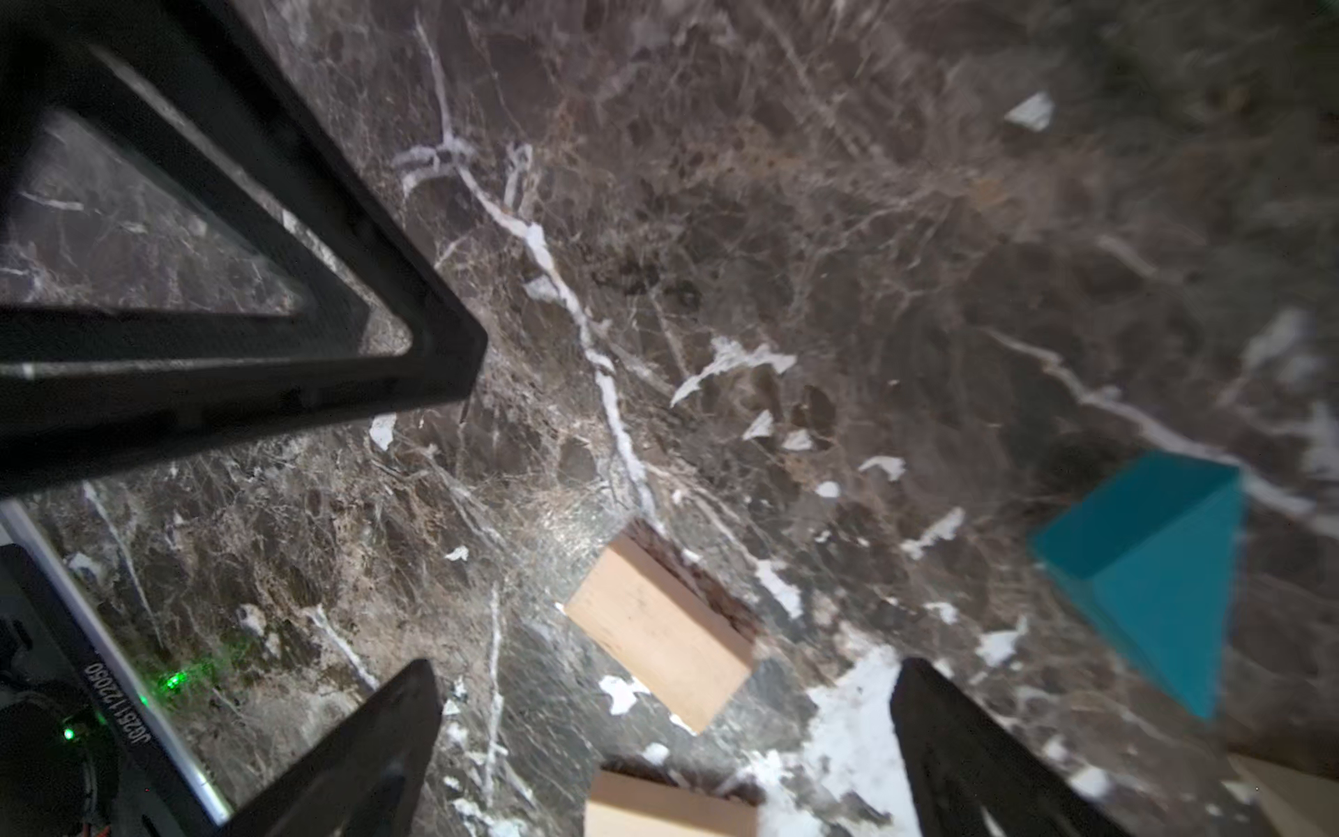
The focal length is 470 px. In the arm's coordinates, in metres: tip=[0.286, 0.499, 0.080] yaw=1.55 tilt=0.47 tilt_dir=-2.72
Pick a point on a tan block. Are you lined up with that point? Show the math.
Tan block: at (671, 640)
Going straight down, the gripper lands at: (710, 565)
Gap right in the image ≈ -0.011 m
Gap up in the image ≈ -0.019 m
Image right, in the arm's axes = (cos(yaw), sin(yaw)) = (cos(1.55), sin(1.55)) = (0.021, 1.000)
Image up, in the arm's axes = (-sin(yaw), cos(yaw)) = (-1.000, 0.021)
Move = gap right × image right + gap up × image up = -0.011 × (0.021, 1.000) + (-0.019) × (-1.000, 0.021) = (0.019, -0.011) m
New position = tip + move = (0.286, 0.499) + (0.019, -0.011) = (0.305, 0.488) m
Length of the move = √(0.019² + (-0.011)²) = 0.022 m
Lined up (within 0.02 m)? 0.022 ≥ 0.02, so no
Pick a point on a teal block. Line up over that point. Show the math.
Teal block: at (1137, 553)
Going straight down, the gripper lands at: (710, 565)
Gap right in the image ≈ 0.106 m
Gap up in the image ≈ 0.021 m
Image right, in the arm's axes = (cos(yaw), sin(yaw)) = (cos(1.55), sin(1.55)) = (0.021, 1.000)
Image up, in the arm's axes = (-sin(yaw), cos(yaw)) = (-1.000, 0.021)
Move = gap right × image right + gap up × image up = 0.106 × (0.021, 1.000) + 0.021 × (-1.000, 0.021) = (-0.019, 0.106) m
New position = tip + move = (0.286, 0.499) + (-0.019, 0.106) = (0.267, 0.605) m
Length of the move = √((-0.019)² + 0.106²) = 0.108 m
Lined up already (within 0.02 m)? 0.108 ≥ 0.02, so no
